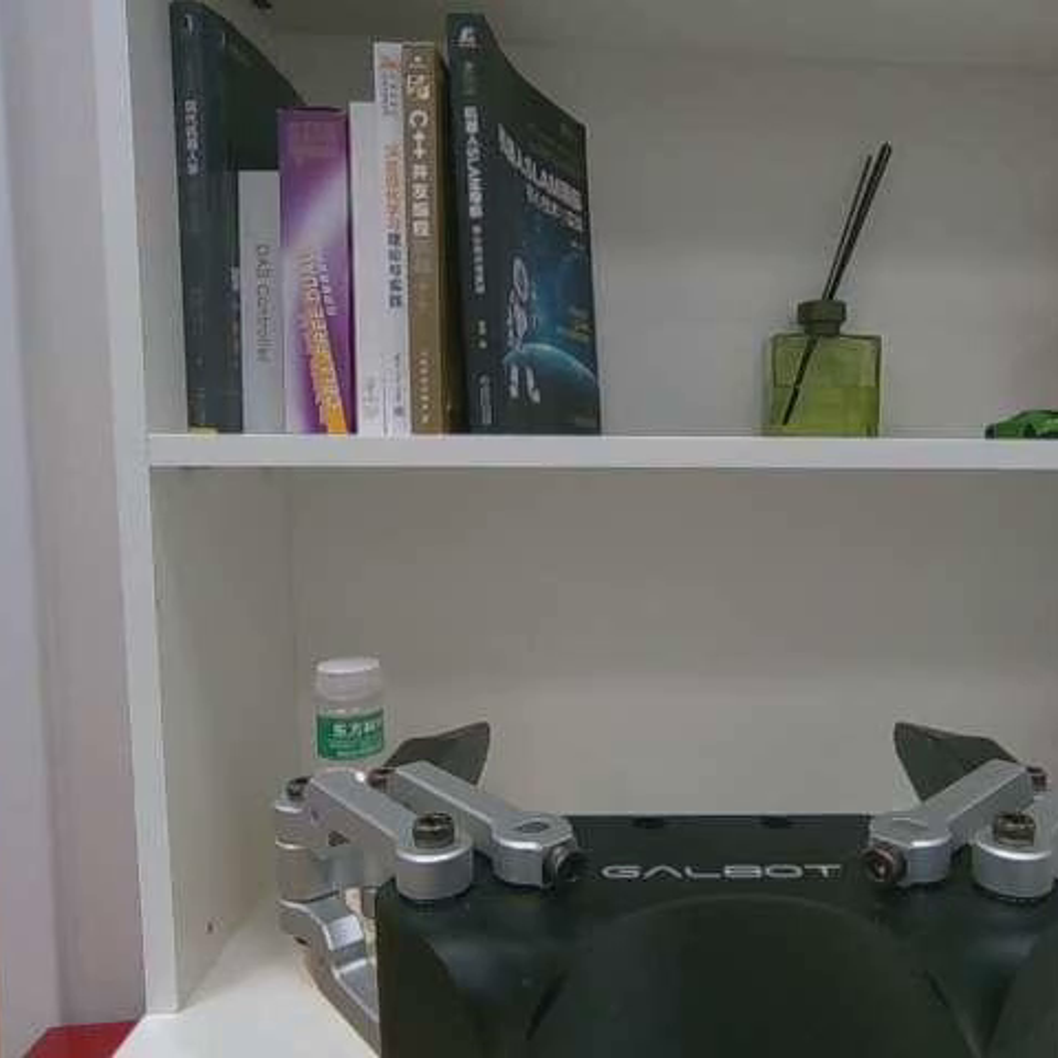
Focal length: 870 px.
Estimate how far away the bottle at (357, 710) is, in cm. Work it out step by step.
True size: about 4.0 cm
Edges: (318, 710), (382, 710)
Apparent size = 382 - 318 = 64 px
Depth = focal length * true size / apparent size = 870 * 4.0 / 64 = 54.4 cm
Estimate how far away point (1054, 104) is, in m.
0.745
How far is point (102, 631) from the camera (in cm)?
73.2
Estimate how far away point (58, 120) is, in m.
0.691
